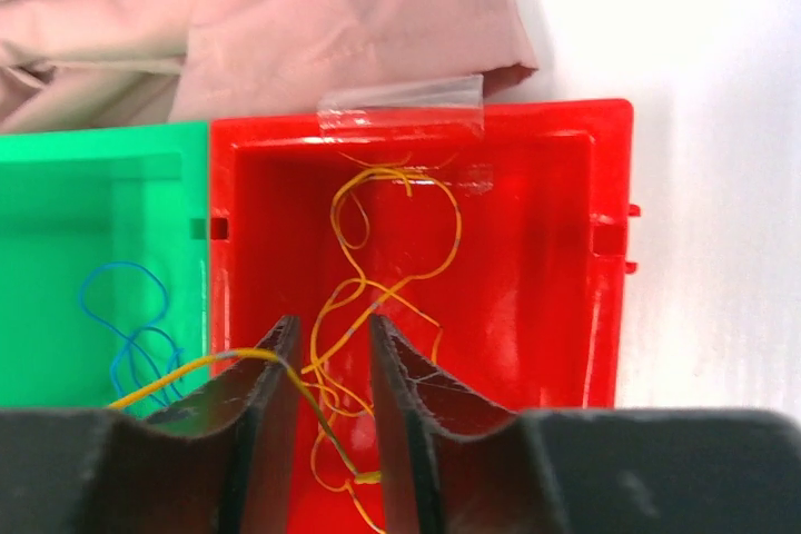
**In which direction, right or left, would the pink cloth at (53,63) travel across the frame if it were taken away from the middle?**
left

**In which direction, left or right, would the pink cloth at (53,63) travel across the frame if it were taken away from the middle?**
left

